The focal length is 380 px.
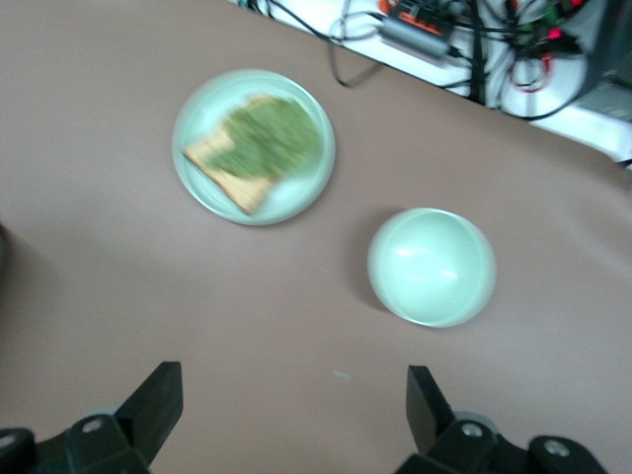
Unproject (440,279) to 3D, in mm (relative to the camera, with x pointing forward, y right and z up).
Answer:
(478, 152, -48)

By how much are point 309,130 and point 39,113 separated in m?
0.374

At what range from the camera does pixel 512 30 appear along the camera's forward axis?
1.717 ft

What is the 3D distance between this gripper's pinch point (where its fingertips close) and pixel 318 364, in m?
0.331

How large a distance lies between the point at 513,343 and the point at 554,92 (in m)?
0.347

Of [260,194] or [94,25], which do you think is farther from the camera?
[94,25]

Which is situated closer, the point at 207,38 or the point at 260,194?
the point at 260,194

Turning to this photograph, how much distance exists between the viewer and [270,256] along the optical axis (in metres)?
0.497

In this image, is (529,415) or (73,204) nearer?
(529,415)

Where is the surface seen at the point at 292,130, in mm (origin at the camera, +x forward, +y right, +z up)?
(491, -34, 142)

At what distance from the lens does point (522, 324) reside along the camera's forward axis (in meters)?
0.486

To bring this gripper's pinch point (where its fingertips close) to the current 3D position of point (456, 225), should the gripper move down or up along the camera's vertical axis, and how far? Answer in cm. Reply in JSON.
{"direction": "up", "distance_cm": 8.1}

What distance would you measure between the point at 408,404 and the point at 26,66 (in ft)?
2.157

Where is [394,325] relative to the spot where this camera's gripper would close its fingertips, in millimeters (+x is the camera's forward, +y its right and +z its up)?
(323, 106, -45)

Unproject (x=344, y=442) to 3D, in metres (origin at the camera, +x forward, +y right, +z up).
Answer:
(0.471, 0.031, -0.250)

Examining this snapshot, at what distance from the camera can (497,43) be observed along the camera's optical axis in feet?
1.732

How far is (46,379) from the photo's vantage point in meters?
0.481

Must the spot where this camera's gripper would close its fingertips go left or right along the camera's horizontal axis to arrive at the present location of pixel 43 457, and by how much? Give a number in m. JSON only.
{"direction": "left", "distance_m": 0.063}

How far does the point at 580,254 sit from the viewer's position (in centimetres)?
49.5

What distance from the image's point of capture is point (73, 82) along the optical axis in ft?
1.722

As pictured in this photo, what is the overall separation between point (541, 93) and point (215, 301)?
0.524m

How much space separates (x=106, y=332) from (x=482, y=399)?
0.485 m

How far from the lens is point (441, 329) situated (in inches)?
19.13

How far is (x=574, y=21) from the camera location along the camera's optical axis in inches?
20.27

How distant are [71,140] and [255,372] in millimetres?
398
